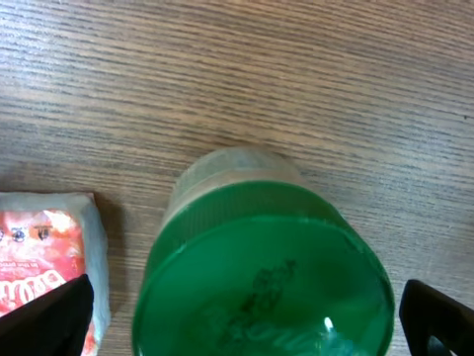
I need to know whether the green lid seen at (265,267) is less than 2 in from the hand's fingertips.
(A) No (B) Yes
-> (B) Yes
